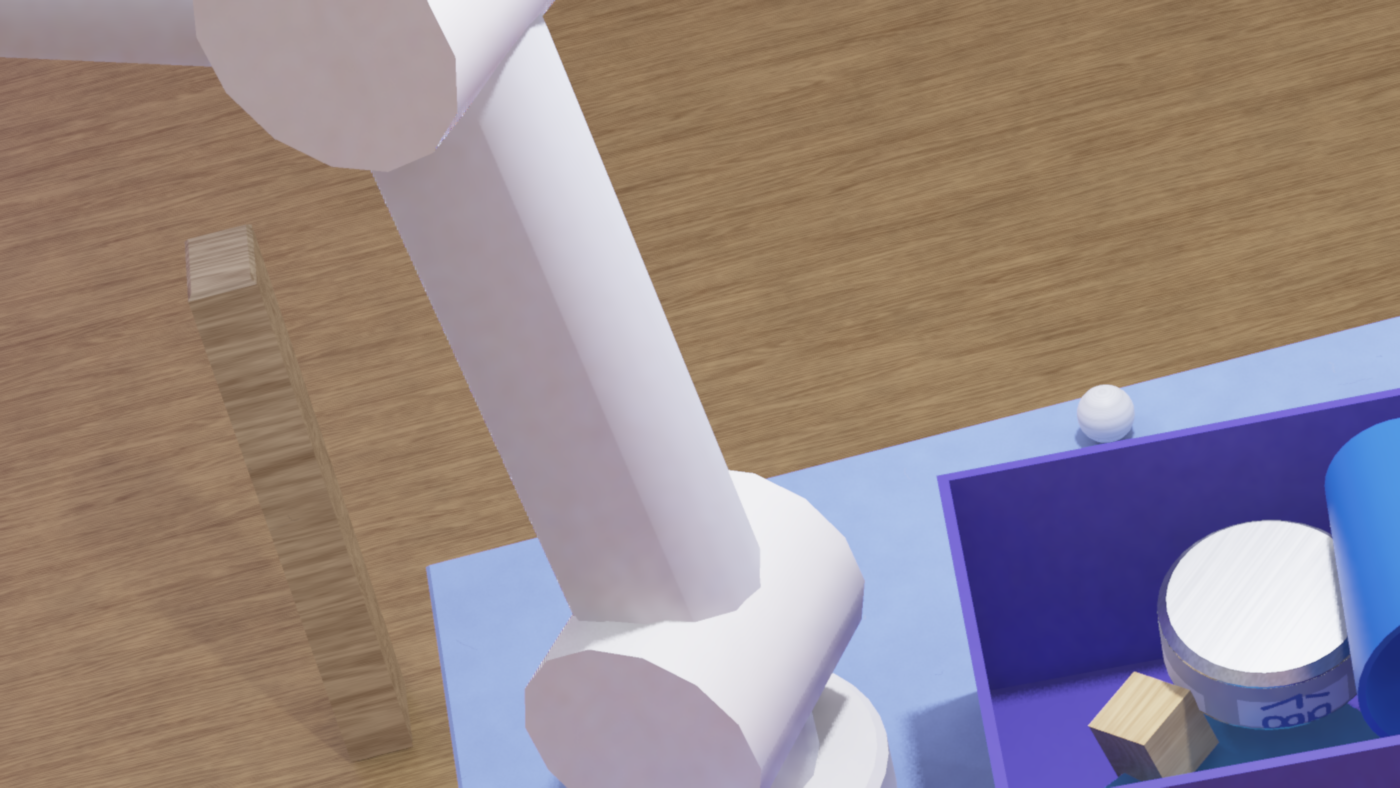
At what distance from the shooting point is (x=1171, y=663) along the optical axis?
1.29m

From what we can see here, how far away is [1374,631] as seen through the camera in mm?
1194

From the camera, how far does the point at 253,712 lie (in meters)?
2.94

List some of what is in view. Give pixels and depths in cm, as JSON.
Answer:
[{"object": "can", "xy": [1258, 626], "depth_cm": 127.6}, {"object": "ball", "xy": [1105, 413], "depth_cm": 150.5}]

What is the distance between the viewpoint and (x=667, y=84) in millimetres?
3667

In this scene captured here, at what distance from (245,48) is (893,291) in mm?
2173

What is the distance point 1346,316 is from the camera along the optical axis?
3.09 m

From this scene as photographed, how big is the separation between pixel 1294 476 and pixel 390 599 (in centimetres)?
178.3

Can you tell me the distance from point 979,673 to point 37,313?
2456 mm

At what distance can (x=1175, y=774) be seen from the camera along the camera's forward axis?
4.229 feet

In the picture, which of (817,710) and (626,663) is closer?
(626,663)

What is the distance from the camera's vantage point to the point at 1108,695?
1384 millimetres

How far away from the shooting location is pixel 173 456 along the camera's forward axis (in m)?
3.28

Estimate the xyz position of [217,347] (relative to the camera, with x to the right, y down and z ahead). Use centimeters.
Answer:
(-38.2, -3.7, 259.3)

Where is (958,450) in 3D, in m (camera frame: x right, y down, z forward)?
(0.121, 0.027, 1.540)

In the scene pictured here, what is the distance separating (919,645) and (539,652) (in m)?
0.17

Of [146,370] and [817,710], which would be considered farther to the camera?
[146,370]

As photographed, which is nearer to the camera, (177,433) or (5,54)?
(5,54)
